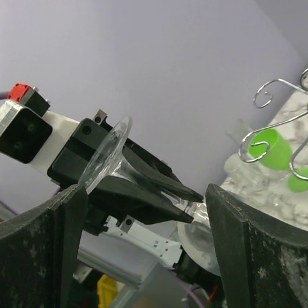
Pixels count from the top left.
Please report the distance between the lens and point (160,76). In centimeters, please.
82.4 cm
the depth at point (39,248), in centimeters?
8.6 cm
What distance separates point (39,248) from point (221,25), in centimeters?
92.3 cm
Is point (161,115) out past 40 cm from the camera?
Yep
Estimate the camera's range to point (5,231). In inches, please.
3.0 in
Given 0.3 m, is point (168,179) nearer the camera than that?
Yep
